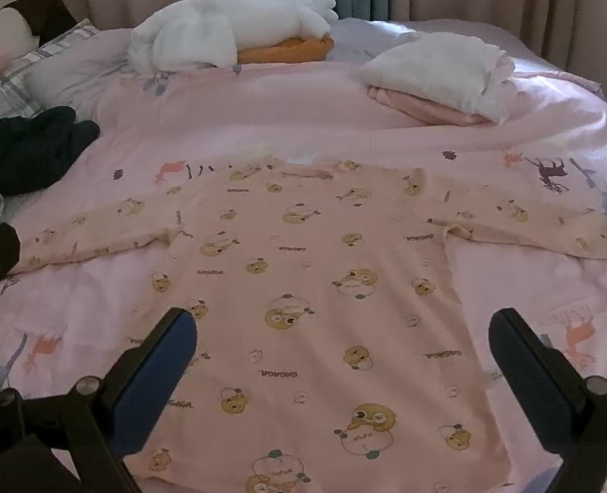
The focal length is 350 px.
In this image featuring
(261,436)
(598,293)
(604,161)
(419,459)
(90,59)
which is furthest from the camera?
(90,59)

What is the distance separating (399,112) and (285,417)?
57.5 cm

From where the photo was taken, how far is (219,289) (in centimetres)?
37.5

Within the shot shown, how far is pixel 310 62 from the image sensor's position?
0.726 metres

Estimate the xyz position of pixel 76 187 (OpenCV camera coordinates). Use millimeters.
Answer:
(-443, -101, 571)

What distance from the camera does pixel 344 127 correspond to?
0.617 m

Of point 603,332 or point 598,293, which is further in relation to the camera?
point 598,293

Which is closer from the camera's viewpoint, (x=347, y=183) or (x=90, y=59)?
(x=347, y=183)

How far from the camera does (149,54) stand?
28.02 inches

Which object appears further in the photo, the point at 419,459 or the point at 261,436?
the point at 261,436

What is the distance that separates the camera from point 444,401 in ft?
0.850

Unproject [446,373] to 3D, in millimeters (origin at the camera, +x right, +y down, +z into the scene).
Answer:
(122, 115, 278)

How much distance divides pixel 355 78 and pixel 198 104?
349 mm

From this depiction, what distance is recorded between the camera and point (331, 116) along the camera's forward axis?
0.646 metres

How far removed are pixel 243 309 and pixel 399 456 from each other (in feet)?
0.674

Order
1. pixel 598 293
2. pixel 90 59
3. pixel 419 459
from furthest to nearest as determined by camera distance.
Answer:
pixel 90 59, pixel 598 293, pixel 419 459

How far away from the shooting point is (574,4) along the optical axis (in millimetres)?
921

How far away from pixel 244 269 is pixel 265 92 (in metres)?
0.453

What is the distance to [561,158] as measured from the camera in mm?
513

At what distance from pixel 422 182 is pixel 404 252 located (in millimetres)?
152

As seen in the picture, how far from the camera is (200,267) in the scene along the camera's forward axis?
0.400 metres

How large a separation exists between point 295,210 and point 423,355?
0.836ft

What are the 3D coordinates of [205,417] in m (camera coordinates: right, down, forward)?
(-0.087, 0.146, 0.268)
